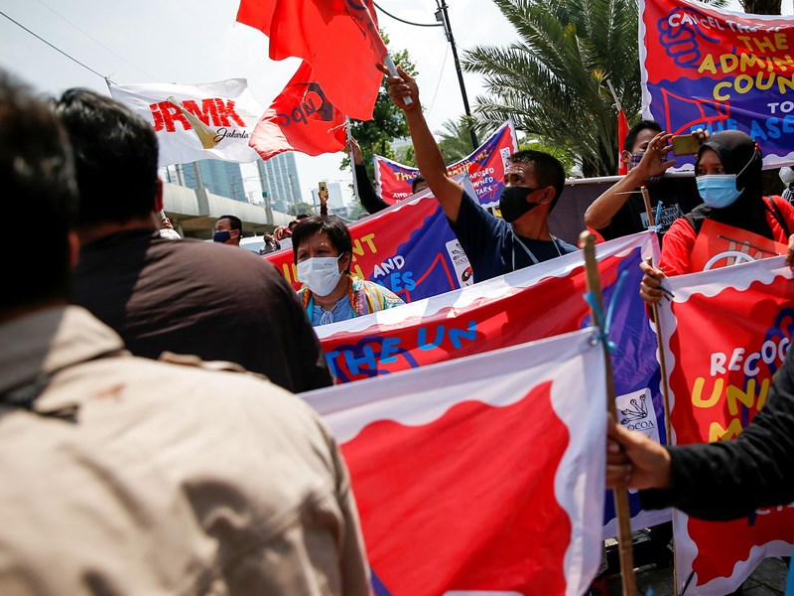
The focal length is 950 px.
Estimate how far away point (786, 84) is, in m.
3.096
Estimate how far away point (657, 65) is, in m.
3.247
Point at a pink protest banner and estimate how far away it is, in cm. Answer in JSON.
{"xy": [467, 463], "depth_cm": 150.9}
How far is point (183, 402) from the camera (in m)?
0.990
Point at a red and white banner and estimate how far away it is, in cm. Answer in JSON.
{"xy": [501, 316], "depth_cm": 237.0}
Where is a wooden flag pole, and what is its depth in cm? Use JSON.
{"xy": [665, 392], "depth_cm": 205.1}
